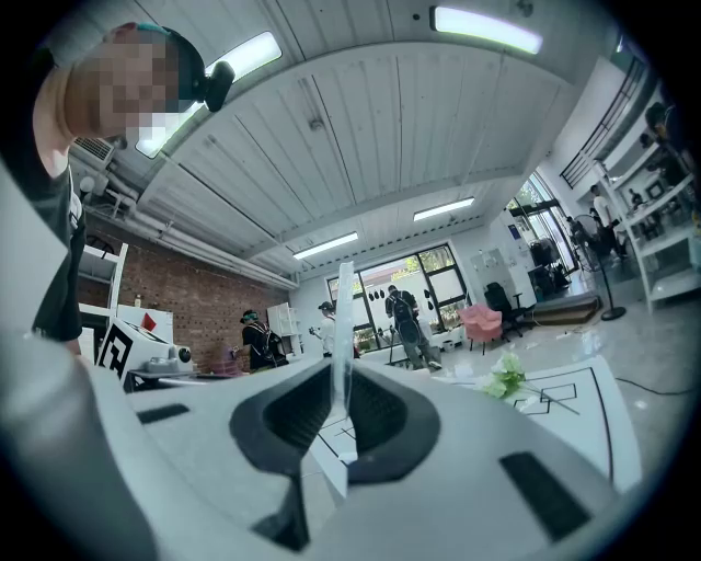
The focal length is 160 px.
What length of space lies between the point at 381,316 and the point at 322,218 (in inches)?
109.22

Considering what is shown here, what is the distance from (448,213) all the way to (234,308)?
4.77 meters

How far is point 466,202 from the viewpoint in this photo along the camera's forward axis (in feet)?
7.68

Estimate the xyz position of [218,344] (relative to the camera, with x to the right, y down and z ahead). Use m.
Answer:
(-1.852, 0.975, 2.010)

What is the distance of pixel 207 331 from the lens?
190.6 centimetres

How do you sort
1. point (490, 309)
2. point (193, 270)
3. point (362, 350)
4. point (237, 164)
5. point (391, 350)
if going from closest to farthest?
1. point (237, 164)
2. point (193, 270)
3. point (490, 309)
4. point (391, 350)
5. point (362, 350)

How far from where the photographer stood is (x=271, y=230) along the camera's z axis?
8.615ft

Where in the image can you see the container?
[343,318]

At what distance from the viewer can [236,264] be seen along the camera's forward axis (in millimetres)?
2543

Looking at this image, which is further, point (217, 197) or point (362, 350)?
point (362, 350)

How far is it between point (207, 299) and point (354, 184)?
2.73m

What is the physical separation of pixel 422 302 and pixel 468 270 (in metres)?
1.39

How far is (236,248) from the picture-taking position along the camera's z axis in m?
2.74

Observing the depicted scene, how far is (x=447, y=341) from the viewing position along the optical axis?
3153 millimetres

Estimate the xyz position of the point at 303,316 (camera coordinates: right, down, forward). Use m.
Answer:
(-1.075, 1.004, 4.311)

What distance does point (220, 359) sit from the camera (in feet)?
6.36

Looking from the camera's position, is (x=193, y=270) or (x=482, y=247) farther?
(x=482, y=247)

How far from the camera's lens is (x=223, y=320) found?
7.405ft
